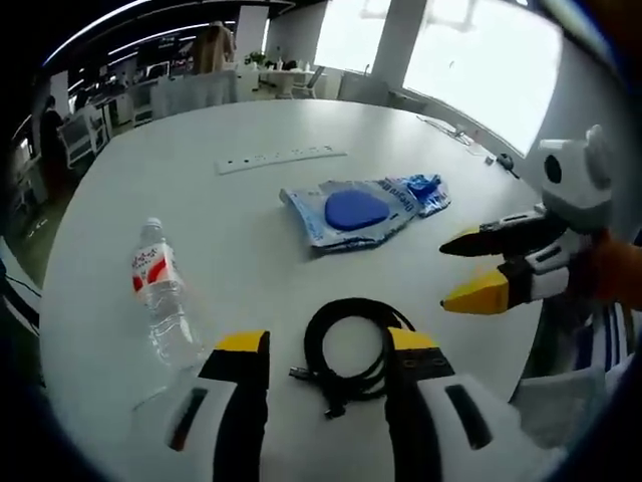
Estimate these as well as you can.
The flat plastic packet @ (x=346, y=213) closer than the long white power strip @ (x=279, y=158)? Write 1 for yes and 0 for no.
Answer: 1
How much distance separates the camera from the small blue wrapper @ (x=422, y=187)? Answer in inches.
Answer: I'd say 14.9in.
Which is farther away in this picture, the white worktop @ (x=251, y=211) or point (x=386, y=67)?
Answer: I'd go with point (x=386, y=67).
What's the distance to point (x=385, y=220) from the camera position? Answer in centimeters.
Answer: Point (x=385, y=220) sits about 32.2cm away.
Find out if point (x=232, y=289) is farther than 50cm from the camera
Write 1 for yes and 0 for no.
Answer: 0
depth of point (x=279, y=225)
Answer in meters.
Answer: The depth is 0.282m.
